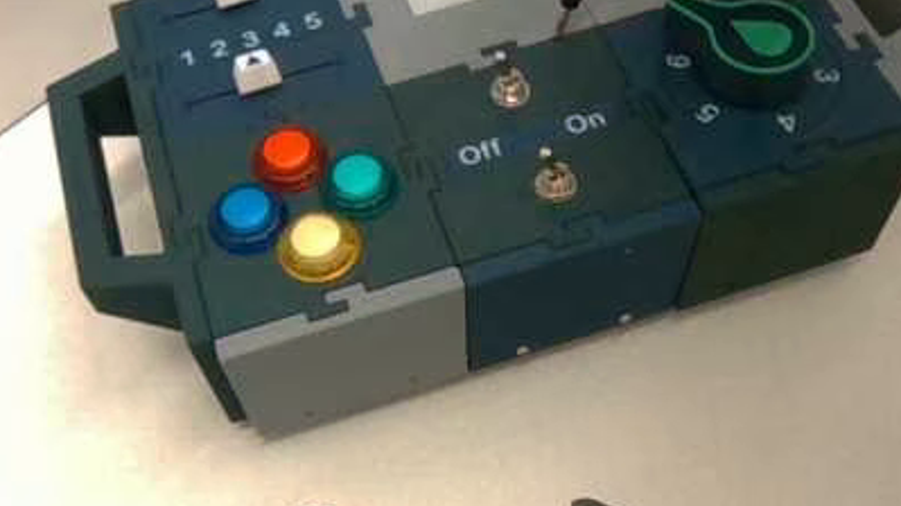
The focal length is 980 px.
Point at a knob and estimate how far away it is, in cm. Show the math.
Location: (746, 39)
Endpoints: (671, 48), (813, 55)
Apparent size = √((813 - 671)² + (55 - 48)²) = 142 px
Physical size ≈ 5.8 cm
Depth = focal length × physical size / apparent size = 980 × 5.8 / 142 = 40.0 cm
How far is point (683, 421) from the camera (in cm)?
43.8
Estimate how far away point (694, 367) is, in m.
0.45
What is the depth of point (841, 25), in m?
0.42
